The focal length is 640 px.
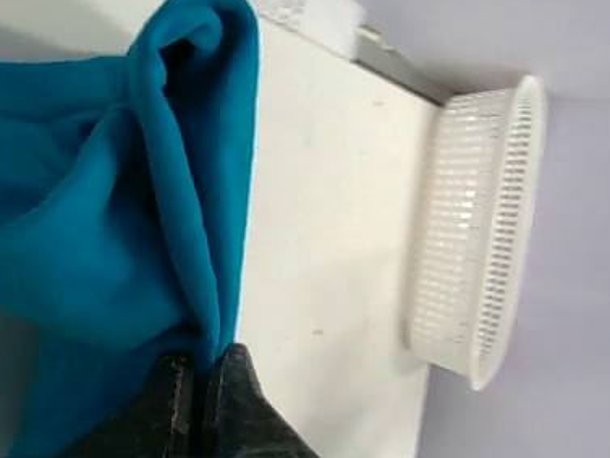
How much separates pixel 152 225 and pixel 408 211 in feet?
1.890

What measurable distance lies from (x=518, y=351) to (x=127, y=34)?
0.769m

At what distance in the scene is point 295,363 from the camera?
1.651ft

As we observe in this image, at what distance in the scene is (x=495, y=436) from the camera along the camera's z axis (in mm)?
921

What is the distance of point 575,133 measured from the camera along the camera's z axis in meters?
0.873

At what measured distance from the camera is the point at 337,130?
507mm

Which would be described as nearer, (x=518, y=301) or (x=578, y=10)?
(x=578, y=10)

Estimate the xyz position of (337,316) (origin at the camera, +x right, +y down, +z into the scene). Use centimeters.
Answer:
(2.8, 7.8, 56.7)

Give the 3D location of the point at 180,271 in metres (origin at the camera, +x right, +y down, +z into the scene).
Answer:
(-0.025, 0.009, 0.127)

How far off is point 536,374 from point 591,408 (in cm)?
7.9

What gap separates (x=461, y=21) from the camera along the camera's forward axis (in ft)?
1.839

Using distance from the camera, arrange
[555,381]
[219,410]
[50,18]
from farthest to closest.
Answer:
[555,381]
[50,18]
[219,410]

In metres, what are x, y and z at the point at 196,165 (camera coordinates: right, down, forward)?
(-0.023, -0.013, 0.133)

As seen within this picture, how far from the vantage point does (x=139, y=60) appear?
121 mm

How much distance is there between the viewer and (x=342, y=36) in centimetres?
50.6

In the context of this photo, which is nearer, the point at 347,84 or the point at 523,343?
the point at 347,84

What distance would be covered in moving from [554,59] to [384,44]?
17.6 centimetres

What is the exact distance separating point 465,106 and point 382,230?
181mm

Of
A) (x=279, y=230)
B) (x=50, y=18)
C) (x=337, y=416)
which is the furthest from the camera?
(x=337, y=416)

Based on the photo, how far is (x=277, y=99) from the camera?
41.6 cm

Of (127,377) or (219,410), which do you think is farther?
(127,377)

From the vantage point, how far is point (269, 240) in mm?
434

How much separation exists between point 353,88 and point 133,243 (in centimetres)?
41.1
